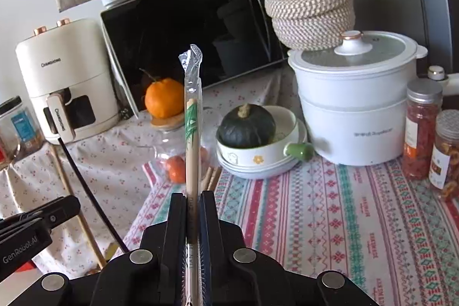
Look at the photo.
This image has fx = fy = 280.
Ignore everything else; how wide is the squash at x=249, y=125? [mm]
101 millimetres.
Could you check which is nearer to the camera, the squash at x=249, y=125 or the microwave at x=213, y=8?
The squash.
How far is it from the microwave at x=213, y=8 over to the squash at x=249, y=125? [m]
0.297 metres.
